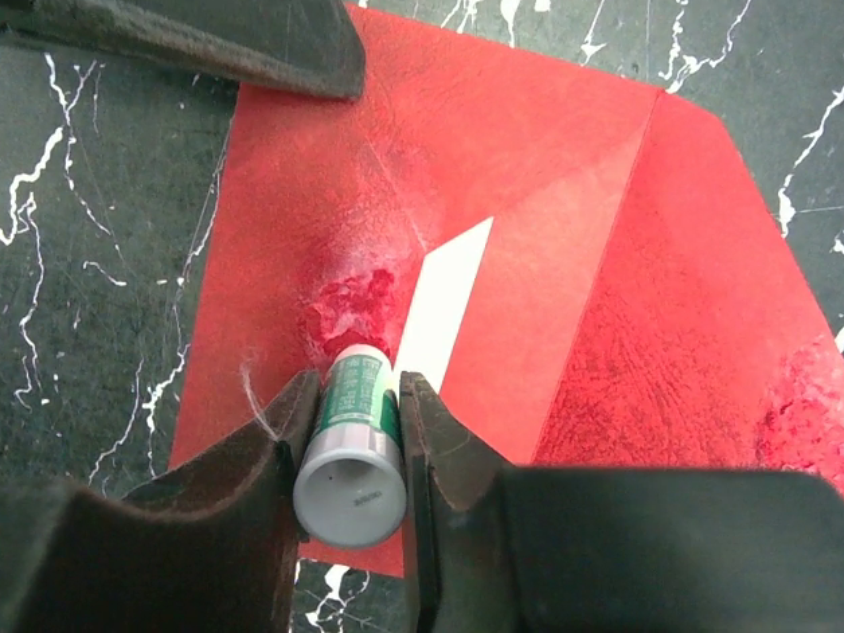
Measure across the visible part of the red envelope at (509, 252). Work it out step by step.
Actual span ≈ 16.2 cm
Endpoints: (213, 232), (802, 273)
Span in the image = √((802 - 213)² + (273 - 232)²) = 590 px
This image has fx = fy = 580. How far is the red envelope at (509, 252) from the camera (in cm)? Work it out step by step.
Depth = focal length × actual span / span in the image = 580 × 16.2 / 590 = 15.9 cm
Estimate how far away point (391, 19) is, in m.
0.151
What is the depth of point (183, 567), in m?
0.050
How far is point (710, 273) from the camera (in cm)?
15.9
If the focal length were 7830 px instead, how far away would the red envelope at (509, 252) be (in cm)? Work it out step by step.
Depth = focal length × actual span / span in the image = 7830 × 16.2 / 590 = 215.0 cm
